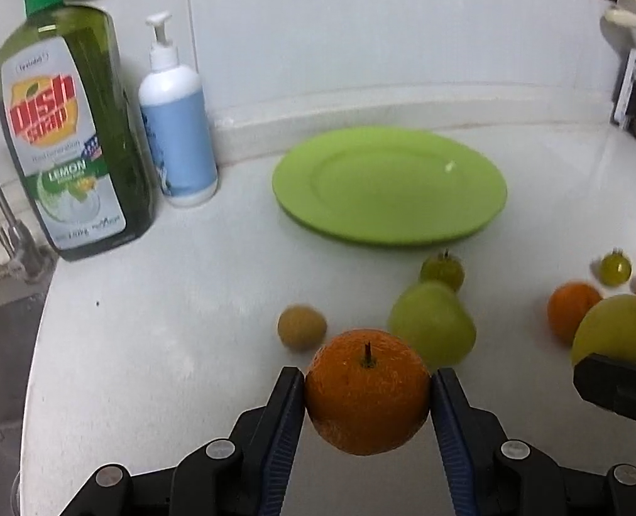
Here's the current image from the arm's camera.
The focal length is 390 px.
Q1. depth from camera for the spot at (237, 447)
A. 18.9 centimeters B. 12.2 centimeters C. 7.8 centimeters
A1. C.

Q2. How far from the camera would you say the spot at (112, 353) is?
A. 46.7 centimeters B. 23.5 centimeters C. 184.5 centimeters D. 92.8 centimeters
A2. B.

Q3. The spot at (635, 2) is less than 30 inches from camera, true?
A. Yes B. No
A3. A.

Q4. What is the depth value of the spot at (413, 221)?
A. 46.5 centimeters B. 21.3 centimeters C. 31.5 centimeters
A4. C.

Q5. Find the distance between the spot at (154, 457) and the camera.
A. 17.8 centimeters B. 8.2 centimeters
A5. A.

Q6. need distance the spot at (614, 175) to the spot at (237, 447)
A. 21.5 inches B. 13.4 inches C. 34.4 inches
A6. A.

